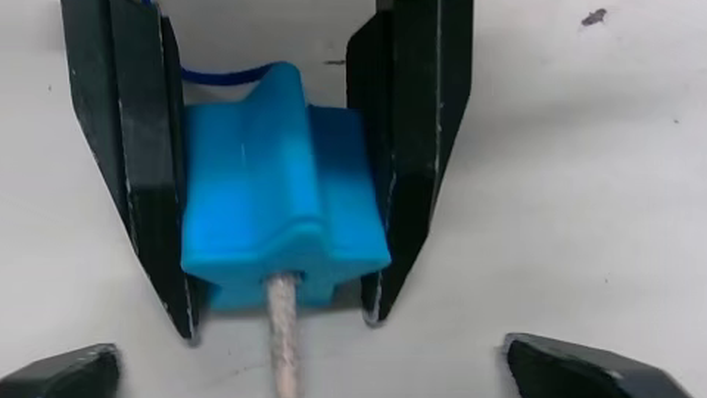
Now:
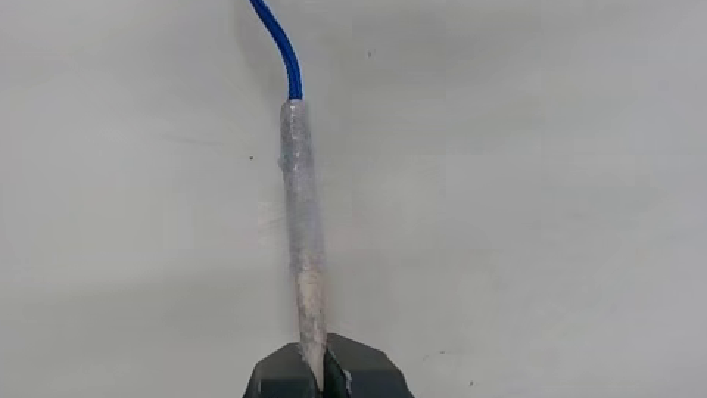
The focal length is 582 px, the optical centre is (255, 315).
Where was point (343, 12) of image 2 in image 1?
hidden
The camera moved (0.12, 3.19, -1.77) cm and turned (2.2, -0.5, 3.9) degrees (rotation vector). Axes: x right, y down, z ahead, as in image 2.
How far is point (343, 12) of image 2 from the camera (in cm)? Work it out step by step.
Same point in image 1: hidden, so can't triangulate
Depth by eye ~ 13.3 cm
